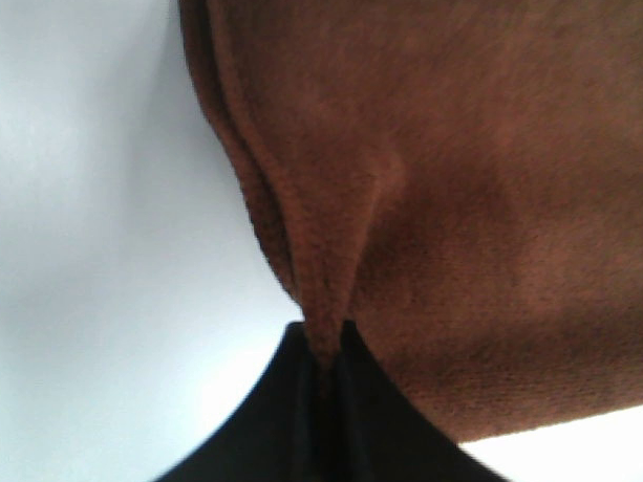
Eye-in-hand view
measured distance the surface at x=403, y=82 to the surface at x=352, y=368 ... 3.8 inches.
the surface at x=352, y=368 observed depth ... 3.7 inches.
depth to the surface at x=488, y=463 ... 9.0 inches.
farther target (the surface at x=92, y=423, the surface at x=62, y=163) ... The surface at x=92, y=423.
